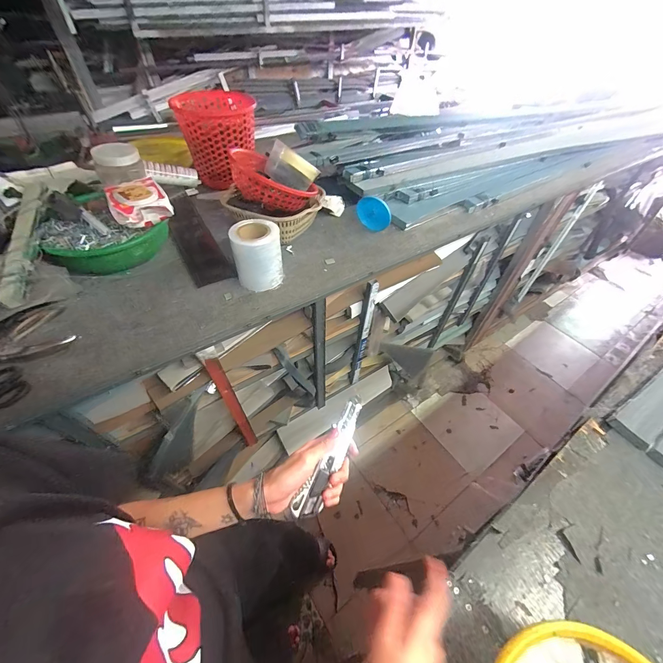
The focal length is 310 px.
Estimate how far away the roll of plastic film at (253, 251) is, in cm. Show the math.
Edges: (257, 219), (257, 293)
Actual span ~ 13.7 cm
Apparent span = 293 - 219 = 74 px
Depth = focal length * actual span / apparent span = 310 * 13.7 / 74 = 57.4 cm
